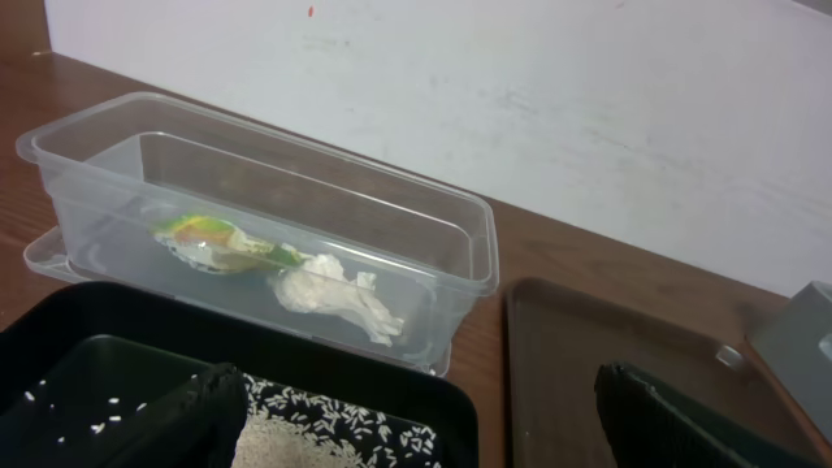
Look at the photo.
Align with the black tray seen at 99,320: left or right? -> left
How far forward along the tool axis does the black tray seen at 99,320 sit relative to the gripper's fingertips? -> 144 mm
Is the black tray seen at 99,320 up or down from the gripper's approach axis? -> down
